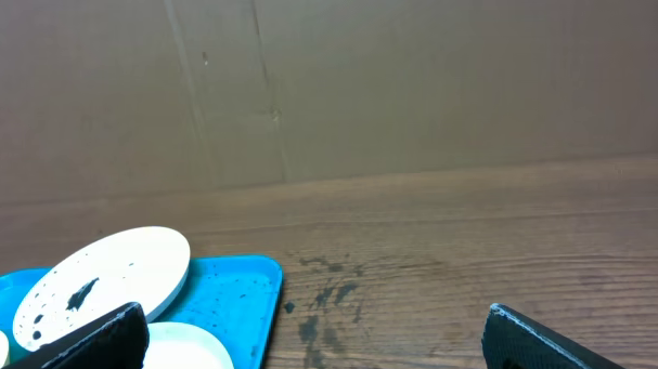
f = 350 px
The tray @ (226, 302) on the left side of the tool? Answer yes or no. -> Yes
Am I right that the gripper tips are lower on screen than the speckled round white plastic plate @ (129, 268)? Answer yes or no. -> Yes
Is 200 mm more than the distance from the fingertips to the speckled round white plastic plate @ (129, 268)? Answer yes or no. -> No
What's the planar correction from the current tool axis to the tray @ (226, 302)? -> 9.4 cm left / 19.0 cm down
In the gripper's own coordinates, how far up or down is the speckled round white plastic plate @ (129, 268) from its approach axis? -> 19.3 cm down
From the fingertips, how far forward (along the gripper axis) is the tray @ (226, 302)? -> 21.9 cm
